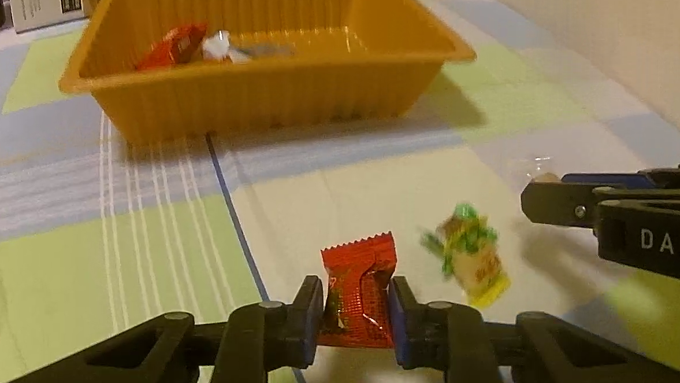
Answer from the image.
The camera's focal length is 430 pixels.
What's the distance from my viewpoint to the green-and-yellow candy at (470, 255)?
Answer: 22.0 cm
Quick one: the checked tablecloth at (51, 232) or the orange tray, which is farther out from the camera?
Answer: The orange tray
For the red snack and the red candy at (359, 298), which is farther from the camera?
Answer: The red snack
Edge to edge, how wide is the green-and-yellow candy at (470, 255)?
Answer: 5.2 cm
